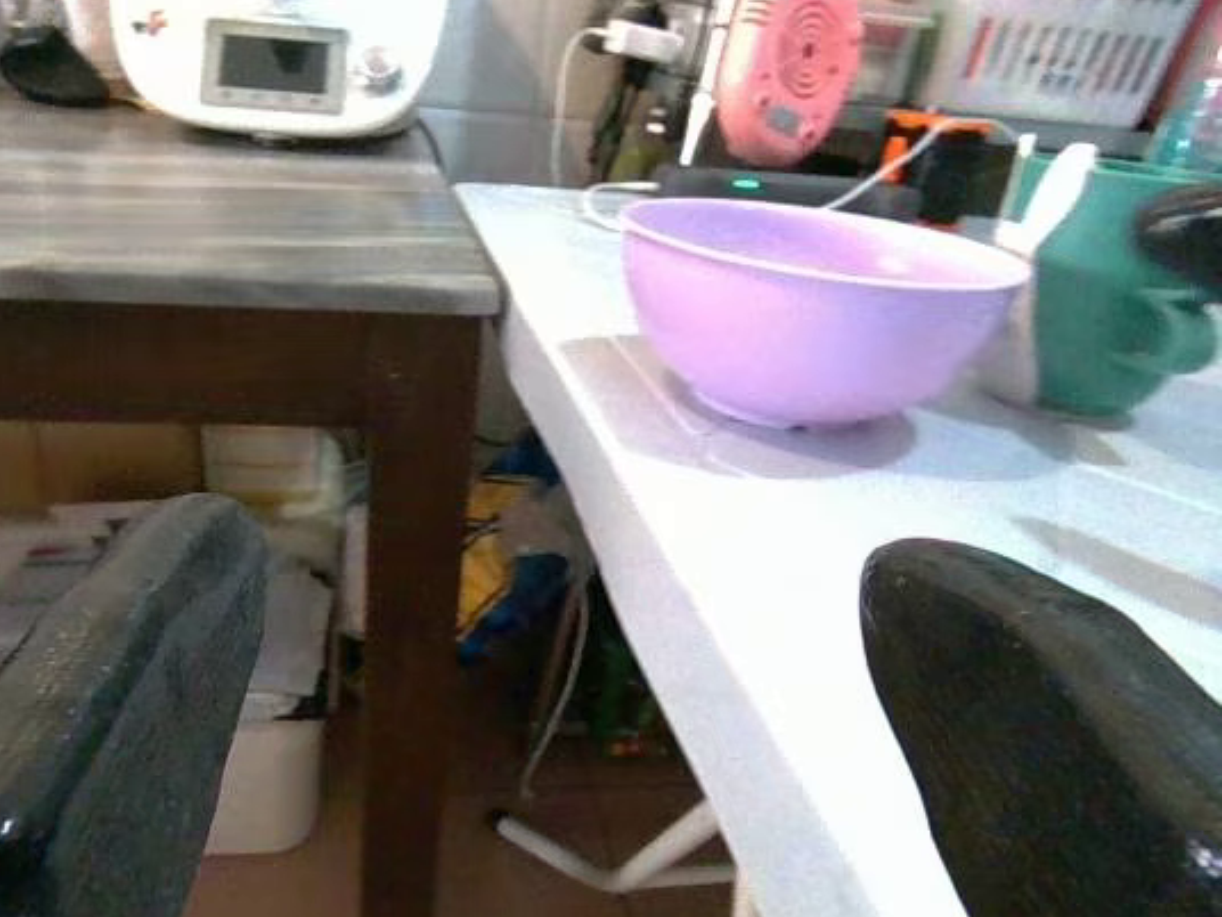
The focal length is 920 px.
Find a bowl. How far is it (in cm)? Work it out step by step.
Location: (794, 313)
Edge pixels: (634, 299), (988, 338)
Span in pixels = sqrt((988 - 634)**2 + (338 - 299)**2) = 356 px
True span ~ 11.6 cm
Distance from the camera = focal length * true span / span in pixels = 920 * 11.6 / 356 = 30.0 cm
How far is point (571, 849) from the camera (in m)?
1.036
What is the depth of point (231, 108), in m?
0.773
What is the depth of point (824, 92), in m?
0.752
